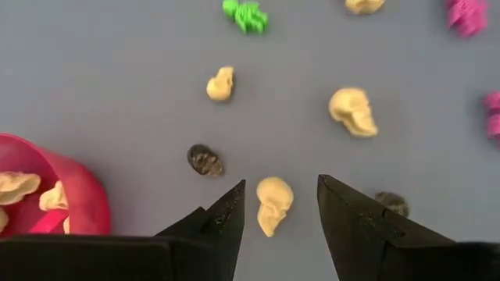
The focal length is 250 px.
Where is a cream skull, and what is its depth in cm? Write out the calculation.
Location: (275, 194)
Opposite edges: (275, 177), (275, 228)
Apparent span = 228 - 177 = 51 px
True span ≈ 2.9 cm
Distance = focal length · true span / apparent span = 250 · 2.9 / 51 = 14.2 cm
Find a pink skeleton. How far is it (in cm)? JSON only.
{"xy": [467, 18], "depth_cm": 15.5}
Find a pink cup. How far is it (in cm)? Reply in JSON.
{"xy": [26, 158], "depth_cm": 17.0}
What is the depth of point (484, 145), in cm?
15.0
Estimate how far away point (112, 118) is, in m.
0.18
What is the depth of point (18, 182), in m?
0.17
